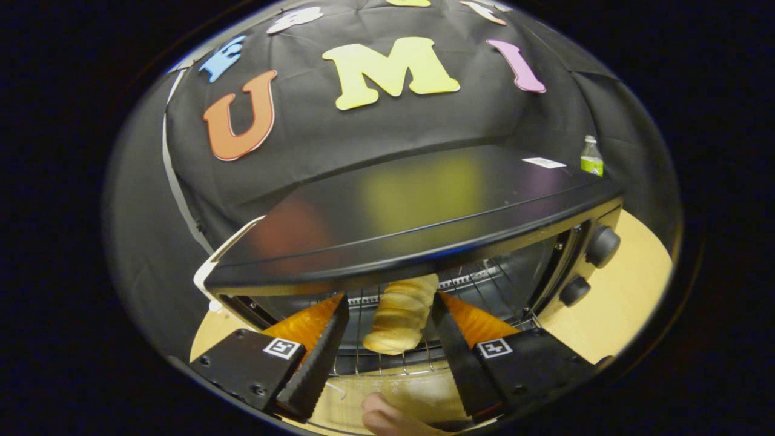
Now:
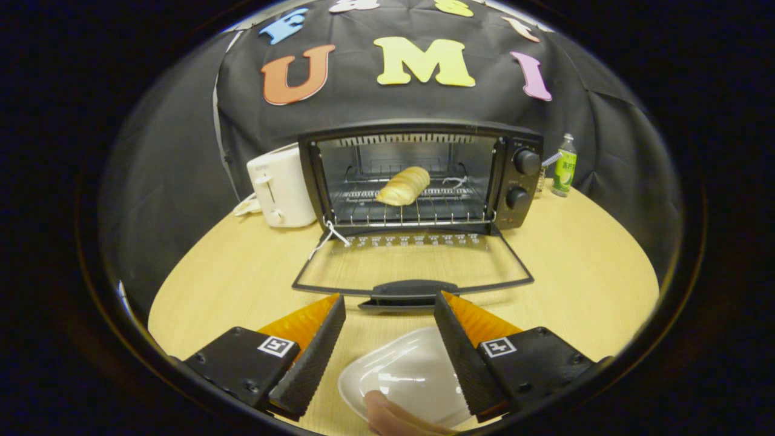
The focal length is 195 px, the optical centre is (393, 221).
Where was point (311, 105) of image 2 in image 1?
[265, 155]
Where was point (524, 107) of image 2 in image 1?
[522, 106]
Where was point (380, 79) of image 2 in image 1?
[340, 103]
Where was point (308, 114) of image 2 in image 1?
[265, 168]
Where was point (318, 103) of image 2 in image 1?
[273, 152]
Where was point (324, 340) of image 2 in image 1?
on the gripper
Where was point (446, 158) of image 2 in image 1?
hidden
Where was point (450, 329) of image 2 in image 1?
on the gripper
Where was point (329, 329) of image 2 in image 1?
on the gripper
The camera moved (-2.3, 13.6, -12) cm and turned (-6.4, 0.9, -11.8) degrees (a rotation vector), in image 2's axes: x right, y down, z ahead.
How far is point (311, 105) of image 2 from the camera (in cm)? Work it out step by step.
Same point in image 1: (265, 155)
Lens distortion: too large to triangulate
Depth by eye ≈ 50.8 cm
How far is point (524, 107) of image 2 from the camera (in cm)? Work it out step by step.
Same point in image 1: (522, 106)
Lens distortion: too large to triangulate
Depth by eye ≈ 47.7 cm
